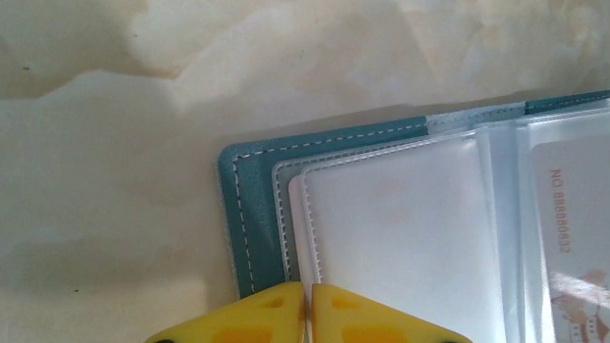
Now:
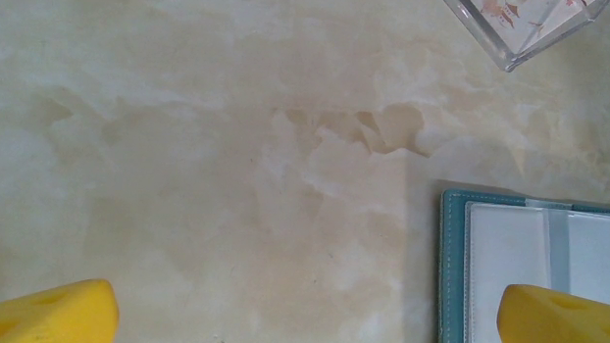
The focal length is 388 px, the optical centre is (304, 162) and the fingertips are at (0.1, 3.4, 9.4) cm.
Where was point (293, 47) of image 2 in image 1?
out of view
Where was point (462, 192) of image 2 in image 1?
[267, 145]
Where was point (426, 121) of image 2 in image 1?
out of view
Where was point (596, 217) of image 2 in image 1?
[567, 117]
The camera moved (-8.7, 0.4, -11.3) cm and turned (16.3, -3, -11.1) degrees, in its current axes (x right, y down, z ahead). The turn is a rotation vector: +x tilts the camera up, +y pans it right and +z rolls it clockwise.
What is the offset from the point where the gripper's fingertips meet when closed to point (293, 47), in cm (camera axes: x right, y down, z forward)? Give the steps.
In image 1: out of view, so can't triangulate
Depth ≈ 18.1 cm
Right of the camera = (x − centre x) × depth / focal length = (293 − 304) × 18.1 / 388 = -0.5 cm
Down from the camera = (y − centre y) × depth / focal length = (47 − 162) × 18.1 / 388 = -5.4 cm
Offset = (right, down, depth) − fingertips = (-0.5, -5.4, 18.1) − (0.1, 3.4, 9.4) = (-0.6, -8.8, 8.7) cm
Would the fingertips close on that exact spot? no
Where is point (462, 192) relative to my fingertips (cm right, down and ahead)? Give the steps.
In image 1: (267, 145)
Lens distortion: small
Without the rotation = (267, 145) rotated by (-16.3, 3, 11.1) degrees = (280, 251)
Shift in x = 280 − 462 = -182 px
Pixels from centre = 280 − 304 = -24 px
Depth = (focal length × move right − pixels from centre × move ahead) / shift = (388 × (-8.7) − (-24) × (-11.3)) / (-182) = (-3375.6 − 271.2) / (-182) = -3646.8 / (-182) = 20.0 cm
Right of the camera = (x − centre x) × depth / focal length = (462 − 304) × 20.0 / 388 = 8.1 cm
Down from the camera = (y − centre y) × depth / focal length = (192 − 162) × 20.0 / 388 = 1.5 cm
Offset = (right, down, depth) − fingertips = (8.1, 1.5, 20.0) − (0.1, 3.4, 9.4) = (8.0, -1.9, 10.6) cm
Would the fingertips close on that exact spot? no
